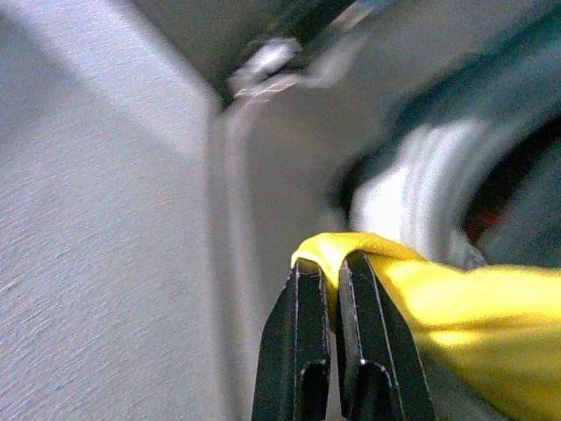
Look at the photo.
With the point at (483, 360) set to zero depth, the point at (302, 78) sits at 17.0 cm.
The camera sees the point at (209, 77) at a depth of 26.6 cm.
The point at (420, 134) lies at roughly 32.8 cm from the camera.
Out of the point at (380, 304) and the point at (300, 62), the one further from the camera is the point at (300, 62).
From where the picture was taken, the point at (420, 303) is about 9.6 cm away.
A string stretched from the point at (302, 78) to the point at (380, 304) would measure 21.3 cm.
